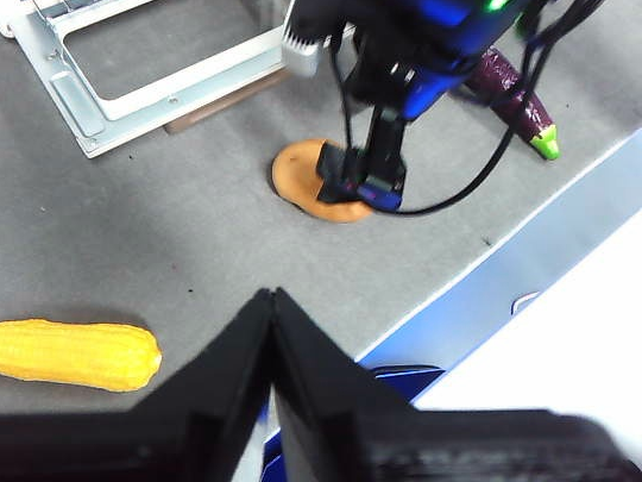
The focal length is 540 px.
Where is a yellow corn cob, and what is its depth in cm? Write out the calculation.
Location: (65, 355)
Edge pixels: (62, 383), (66, 323)
Span in pixels = √((66 - 62)² + (383 - 323)²) = 60 px
True span ≈ 4.2 cm
Distance from the camera = focal length × true span / span in pixels = 540 × 4.2 / 60 = 37.8 cm
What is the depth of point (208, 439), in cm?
6.5
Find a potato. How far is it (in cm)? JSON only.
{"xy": [308, 176], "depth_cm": 46.6}
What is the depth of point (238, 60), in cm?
48.2
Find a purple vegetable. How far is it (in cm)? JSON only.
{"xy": [511, 102], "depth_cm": 53.6}
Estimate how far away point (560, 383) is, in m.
0.448
